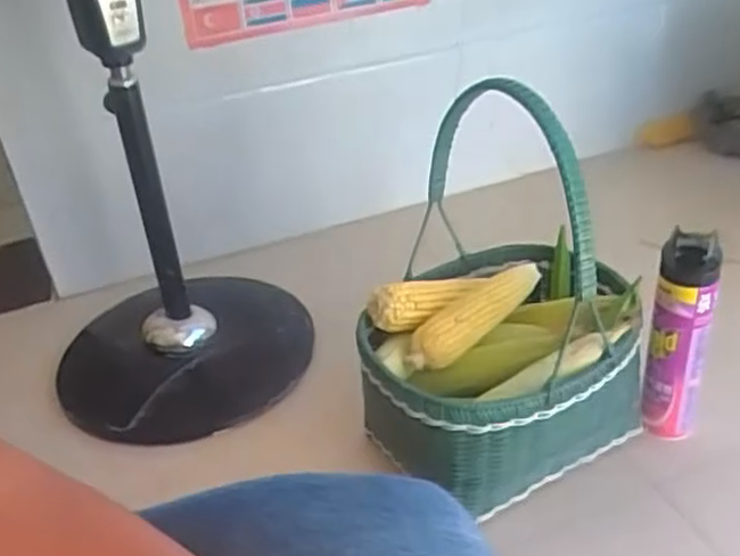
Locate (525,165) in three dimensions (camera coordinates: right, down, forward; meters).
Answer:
(0.299, -0.216, 1.479)

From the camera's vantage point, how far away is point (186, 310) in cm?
116.9

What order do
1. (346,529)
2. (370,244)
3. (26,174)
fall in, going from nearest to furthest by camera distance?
(346,529), (26,174), (370,244)

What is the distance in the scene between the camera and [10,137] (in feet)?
4.113

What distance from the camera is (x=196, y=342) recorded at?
3.854 feet

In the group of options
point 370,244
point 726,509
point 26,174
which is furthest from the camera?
point 370,244

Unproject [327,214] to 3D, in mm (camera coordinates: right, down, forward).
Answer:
(-85, -126, 1527)

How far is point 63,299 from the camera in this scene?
139.0 cm

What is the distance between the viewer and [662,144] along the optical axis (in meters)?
1.586

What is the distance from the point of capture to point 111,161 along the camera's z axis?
3.804 ft

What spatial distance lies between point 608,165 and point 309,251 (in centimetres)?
64.2

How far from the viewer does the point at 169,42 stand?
1292mm

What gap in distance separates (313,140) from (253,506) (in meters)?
1.169

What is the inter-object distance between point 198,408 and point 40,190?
46.5cm

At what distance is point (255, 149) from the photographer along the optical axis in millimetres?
1451

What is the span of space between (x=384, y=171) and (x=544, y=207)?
38.1 centimetres

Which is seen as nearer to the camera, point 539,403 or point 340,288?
point 539,403

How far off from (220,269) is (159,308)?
1.019ft

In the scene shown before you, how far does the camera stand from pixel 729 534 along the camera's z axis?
0.867 metres

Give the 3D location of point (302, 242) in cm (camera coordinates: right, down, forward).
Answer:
(-13.6, -7.2, 154.1)

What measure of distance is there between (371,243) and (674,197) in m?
0.581

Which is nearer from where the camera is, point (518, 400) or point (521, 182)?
point (518, 400)

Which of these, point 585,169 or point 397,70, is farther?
point 585,169
